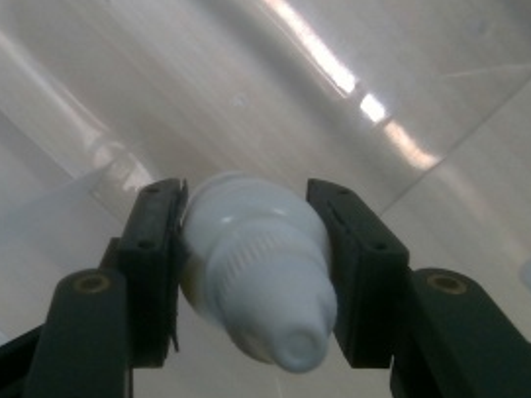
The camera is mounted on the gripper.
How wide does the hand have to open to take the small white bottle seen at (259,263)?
2.8 cm.

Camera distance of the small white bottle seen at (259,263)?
7.1 cm.

